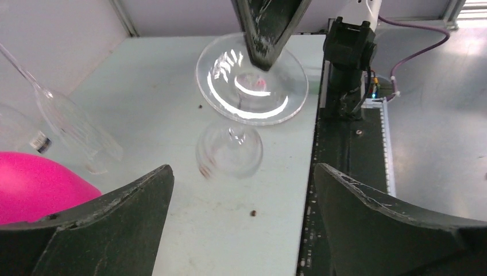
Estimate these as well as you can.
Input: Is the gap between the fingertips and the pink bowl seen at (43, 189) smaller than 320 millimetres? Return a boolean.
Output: True
